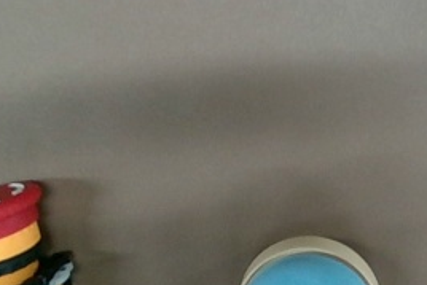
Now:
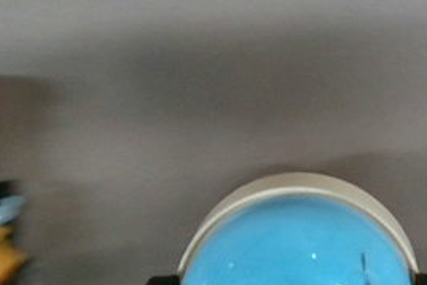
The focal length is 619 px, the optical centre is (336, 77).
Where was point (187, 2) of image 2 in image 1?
[192, 128]
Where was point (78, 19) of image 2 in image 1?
[117, 140]
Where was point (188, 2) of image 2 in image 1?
[193, 128]
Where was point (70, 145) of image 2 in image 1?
[109, 227]
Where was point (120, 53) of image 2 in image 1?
[145, 163]
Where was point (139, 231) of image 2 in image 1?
out of view
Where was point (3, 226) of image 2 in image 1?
out of view
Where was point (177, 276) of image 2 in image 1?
on the gripper
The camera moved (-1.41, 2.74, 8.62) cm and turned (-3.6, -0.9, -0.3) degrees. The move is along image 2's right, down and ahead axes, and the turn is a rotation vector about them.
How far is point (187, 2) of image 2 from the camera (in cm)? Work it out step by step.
Same point in image 1: (192, 128)
Lens distortion: small
Without the rotation = (192, 128) rotated by (3.6, 0.9, 0.3) degrees = (202, 88)
Shift in y = 88 - 2 = 86 px
Pixels from centre = 88 - 77 = 11 px
Depth = (focal length * move down - pixels from centre * move ahead) / shift = (619 * 2.74 - 11 * 8.62) / 86 = (1696.06 - 94.82) / 86 = 1601.24 / 86 = 18.6 cm
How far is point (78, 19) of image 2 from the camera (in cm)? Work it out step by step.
Same point in image 1: (117, 140)
Lens distortion: small
Without the rotation = (117, 140) rotated by (3.6, 0.9, 0.3) degrees = (129, 100)
Shift in y = 100 - 19 = 81 px
Pixels from centre = 100 - 77 = 23 px
Depth = (focal length * move down - pixels from centre * move ahead) / shift = (619 * 2.74 - 23 * 8.62) / 81 = (1696.06 - 198.26) / 81 = 1497.8 / 81 = 18.5 cm
